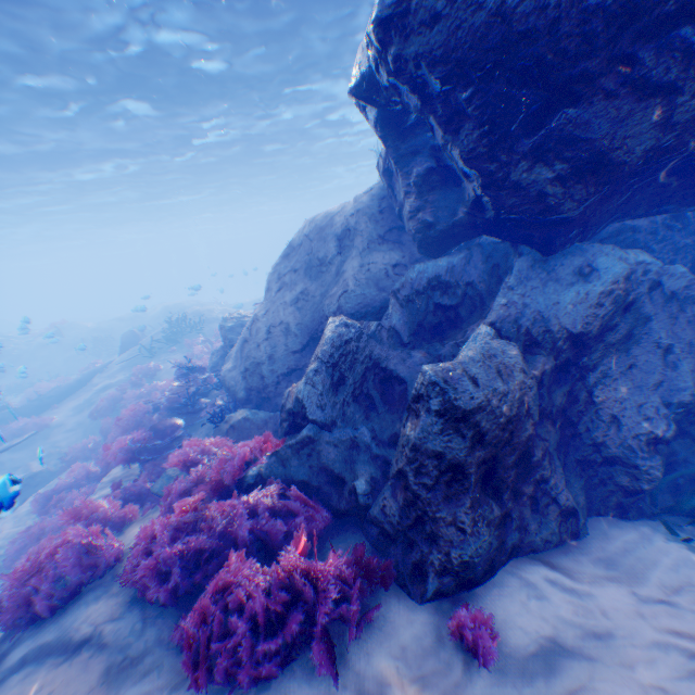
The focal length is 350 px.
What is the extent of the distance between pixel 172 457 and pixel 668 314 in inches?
313

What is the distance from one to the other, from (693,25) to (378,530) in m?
5.87

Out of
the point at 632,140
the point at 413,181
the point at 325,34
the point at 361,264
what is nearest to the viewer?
the point at 632,140

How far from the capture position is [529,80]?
12.4ft

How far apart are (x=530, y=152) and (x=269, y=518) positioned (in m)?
5.44

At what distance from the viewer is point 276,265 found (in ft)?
29.0

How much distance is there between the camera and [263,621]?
9.89 ft

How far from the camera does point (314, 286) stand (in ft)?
25.2

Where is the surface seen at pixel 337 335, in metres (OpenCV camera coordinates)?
(-0.16, -0.19, 5.34)

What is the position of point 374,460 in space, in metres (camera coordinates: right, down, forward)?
(0.37, 1.57, 4.81)

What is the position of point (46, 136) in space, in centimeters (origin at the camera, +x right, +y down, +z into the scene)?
(-1420, -995, 1638)

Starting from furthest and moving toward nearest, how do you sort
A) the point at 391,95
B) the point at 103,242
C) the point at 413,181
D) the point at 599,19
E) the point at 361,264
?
the point at 103,242 → the point at 361,264 → the point at 413,181 → the point at 391,95 → the point at 599,19

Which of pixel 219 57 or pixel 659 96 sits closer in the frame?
pixel 659 96

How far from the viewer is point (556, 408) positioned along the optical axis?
189 inches

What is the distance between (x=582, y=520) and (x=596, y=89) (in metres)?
4.98

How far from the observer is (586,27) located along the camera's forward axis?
325 cm

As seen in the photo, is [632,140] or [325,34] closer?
[632,140]

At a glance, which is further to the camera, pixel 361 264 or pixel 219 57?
pixel 219 57

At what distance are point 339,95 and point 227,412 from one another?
17.6m

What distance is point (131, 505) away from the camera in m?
6.24

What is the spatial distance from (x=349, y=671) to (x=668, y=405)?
16.8ft

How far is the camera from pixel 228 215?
54000 millimetres

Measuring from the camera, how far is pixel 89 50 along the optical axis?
1111 centimetres
